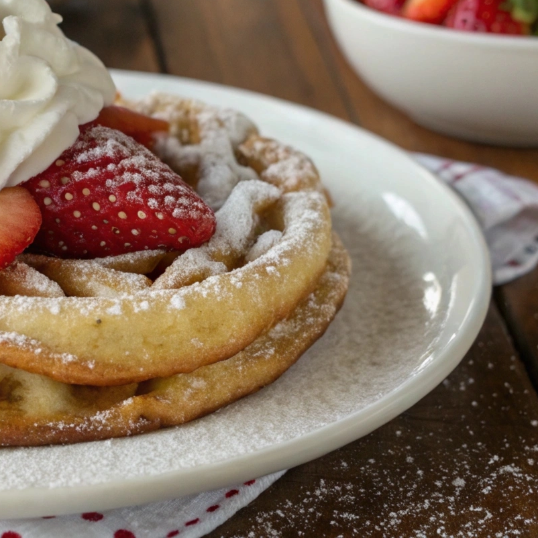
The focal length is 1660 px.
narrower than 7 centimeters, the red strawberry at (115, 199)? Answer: yes
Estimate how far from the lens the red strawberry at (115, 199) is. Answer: 38.8 centimeters
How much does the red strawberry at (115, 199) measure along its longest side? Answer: 4.6 centimeters
